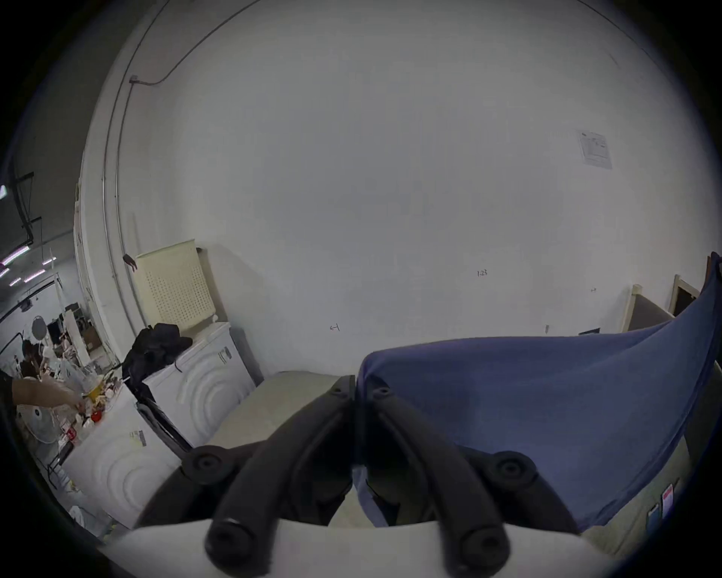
**what is distance of the spot at pixel (317, 332) to the camera
Tell me briefly.**
0.982 m, roughly.

**The spot at pixel (213, 132) — depth? Tell me briefly.**
0.757 m or so.

**What's the as-the-crow-flies distance from the spot at pixel (509, 196) to the spot at pixel (317, 332)? Tell me briefly.**
roughly 0.984 m

**depth from camera for the spot at pixel (459, 269)
Tell me briefly.**
About 0.733 m.

**what is distance between the spot at pixel (545, 228) and the spot at pixel (537, 212)
Tell me briefly.**
roughly 0.072 m

